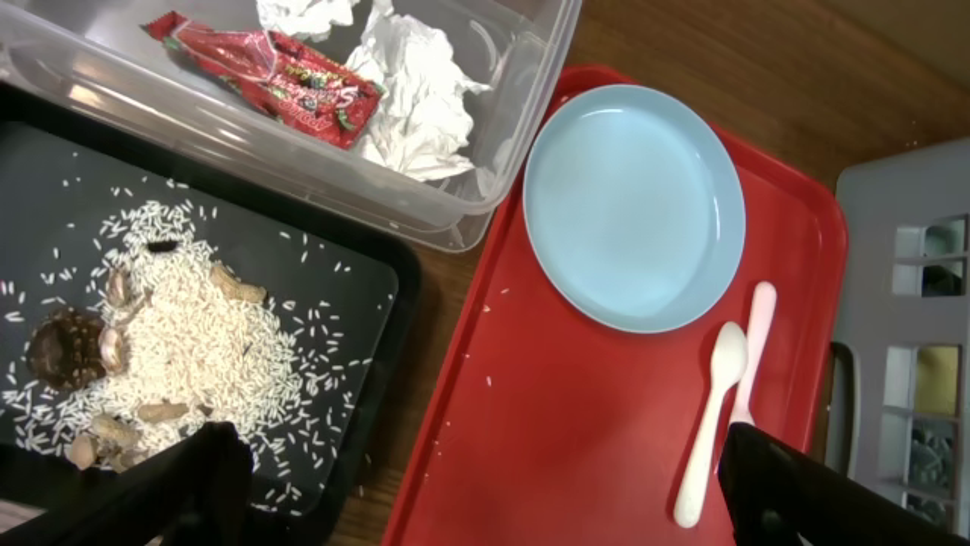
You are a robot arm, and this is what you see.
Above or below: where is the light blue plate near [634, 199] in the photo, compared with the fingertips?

Above.

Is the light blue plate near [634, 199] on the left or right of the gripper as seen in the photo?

Right.

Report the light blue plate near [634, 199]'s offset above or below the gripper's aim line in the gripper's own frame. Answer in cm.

4.3 cm down.

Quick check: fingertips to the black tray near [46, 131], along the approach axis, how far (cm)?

Approx. 21.5 cm.

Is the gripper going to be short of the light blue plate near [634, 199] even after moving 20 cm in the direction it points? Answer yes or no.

Yes.

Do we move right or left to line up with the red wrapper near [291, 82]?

Left.

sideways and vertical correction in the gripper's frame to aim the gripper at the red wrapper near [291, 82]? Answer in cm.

11.9 cm to the left; 4.6 cm up.

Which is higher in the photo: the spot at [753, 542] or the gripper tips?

The gripper tips.

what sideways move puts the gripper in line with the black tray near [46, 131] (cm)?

25.2 cm to the left.

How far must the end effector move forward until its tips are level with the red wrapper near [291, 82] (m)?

Approx. 0.251 m.

